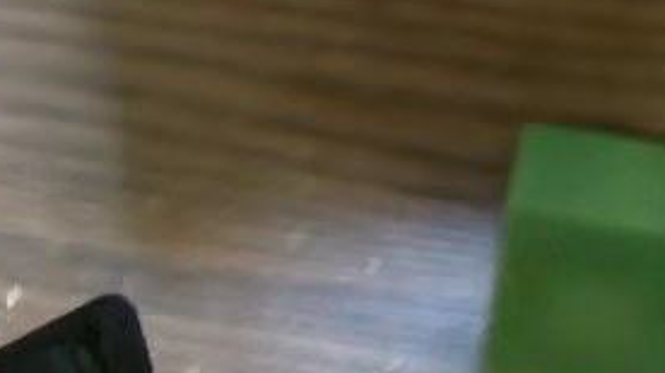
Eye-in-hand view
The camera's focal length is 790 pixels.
For the small green cube at (598,261) versus the point at (386,39), closer to the camera is the small green cube at (598,261).
A straight line from the small green cube at (598,261) to the point at (425,34) would be 4.1 centimetres long.
Depth comparison of the point at (531,294) and the point at (145,196): the farther is the point at (145,196).
